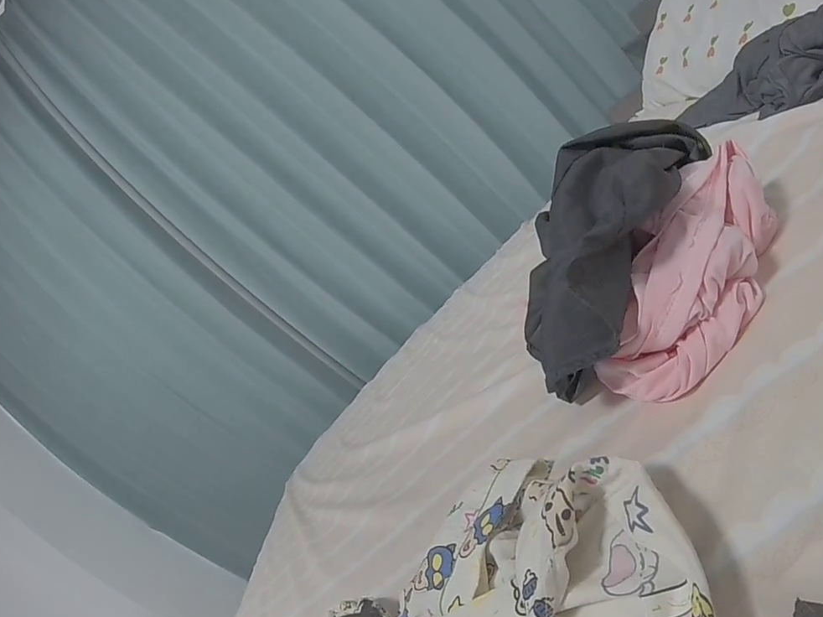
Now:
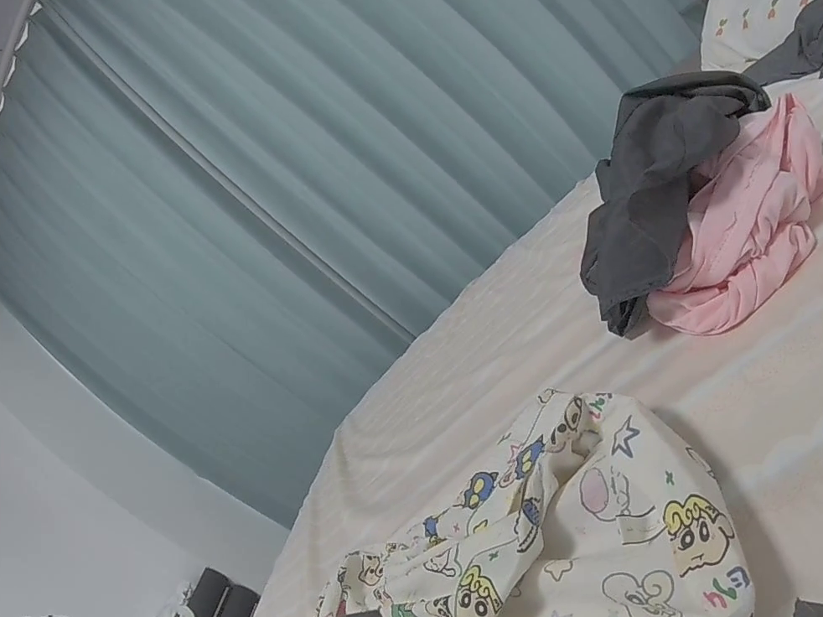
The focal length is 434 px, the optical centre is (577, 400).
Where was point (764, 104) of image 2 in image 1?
[705, 152]
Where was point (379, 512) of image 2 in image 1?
[337, 570]
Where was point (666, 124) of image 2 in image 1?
[605, 181]
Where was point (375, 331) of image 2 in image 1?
[326, 379]
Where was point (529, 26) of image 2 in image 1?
[473, 65]
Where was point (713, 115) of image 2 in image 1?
[653, 171]
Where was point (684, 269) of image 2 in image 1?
[631, 336]
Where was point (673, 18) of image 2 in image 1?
[615, 54]
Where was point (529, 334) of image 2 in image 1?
[476, 390]
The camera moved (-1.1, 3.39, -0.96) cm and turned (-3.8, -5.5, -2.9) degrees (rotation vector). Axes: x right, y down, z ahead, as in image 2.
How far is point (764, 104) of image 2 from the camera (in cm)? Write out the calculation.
Same point in image 1: (705, 152)
Lens distortion: too large to triangulate
Estimated depth ≈ 34.6 cm
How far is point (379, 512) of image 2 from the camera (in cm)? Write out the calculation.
Same point in image 1: (337, 570)
Lens distortion: too large to triangulate
Estimated depth ≈ 58.8 cm
